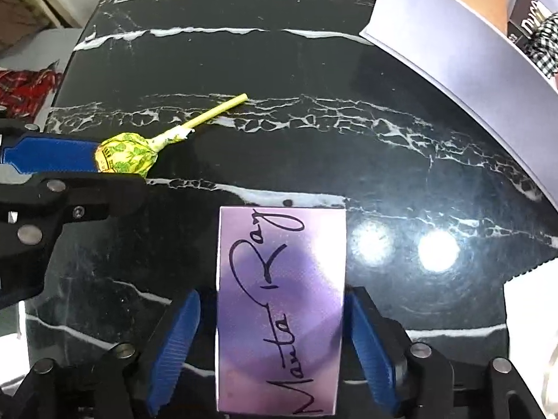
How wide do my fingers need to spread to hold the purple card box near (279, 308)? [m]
About 0.048m.
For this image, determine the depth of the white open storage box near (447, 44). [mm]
Looks like 103mm.
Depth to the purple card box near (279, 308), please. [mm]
Roughly 106mm from the viewpoint.
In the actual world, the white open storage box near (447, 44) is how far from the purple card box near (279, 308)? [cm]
13.8cm
